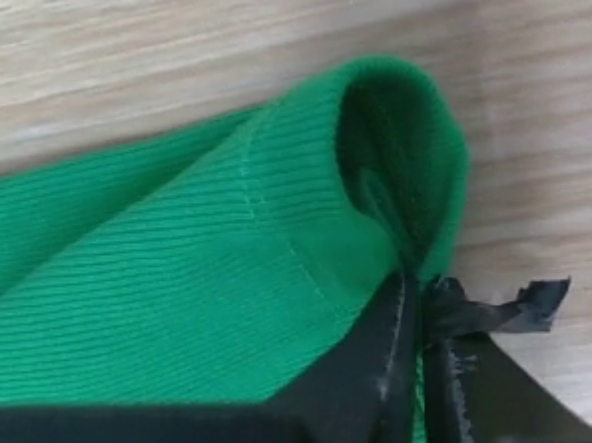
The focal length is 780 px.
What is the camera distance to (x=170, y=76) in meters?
0.157

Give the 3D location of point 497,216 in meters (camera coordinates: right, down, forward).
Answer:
(0.038, -0.001, 0.143)

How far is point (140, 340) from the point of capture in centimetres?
17.6

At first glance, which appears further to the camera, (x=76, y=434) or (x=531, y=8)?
(x=531, y=8)

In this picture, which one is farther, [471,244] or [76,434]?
[471,244]

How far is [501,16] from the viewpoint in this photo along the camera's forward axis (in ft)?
0.429

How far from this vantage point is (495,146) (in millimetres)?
139

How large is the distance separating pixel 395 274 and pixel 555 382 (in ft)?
0.140

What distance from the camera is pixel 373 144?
0.467 feet

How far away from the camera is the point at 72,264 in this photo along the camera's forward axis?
0.172m

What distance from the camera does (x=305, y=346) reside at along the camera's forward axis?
0.162m

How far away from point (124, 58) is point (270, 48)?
3.0 cm

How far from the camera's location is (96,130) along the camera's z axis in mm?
167

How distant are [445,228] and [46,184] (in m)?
0.085

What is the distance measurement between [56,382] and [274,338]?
2.14 inches

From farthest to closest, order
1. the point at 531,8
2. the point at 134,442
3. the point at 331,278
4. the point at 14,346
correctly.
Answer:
the point at 14,346
the point at 331,278
the point at 531,8
the point at 134,442

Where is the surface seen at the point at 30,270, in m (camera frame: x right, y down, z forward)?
(-0.057, 0.011, 0.183)

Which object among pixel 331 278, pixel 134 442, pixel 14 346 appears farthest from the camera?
pixel 14 346

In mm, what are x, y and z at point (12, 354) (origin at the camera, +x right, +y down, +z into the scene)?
(-62, 29, 187)

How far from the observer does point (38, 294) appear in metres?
0.178

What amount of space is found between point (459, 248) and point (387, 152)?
2.3 centimetres

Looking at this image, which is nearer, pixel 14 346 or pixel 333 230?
pixel 333 230

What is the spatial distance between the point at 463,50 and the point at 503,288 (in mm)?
46
